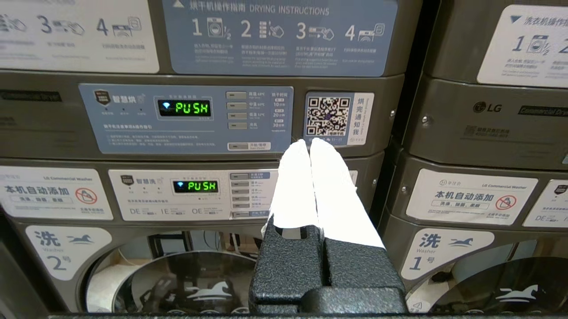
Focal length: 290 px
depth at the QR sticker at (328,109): 42.3 cm
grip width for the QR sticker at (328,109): 6.2 cm
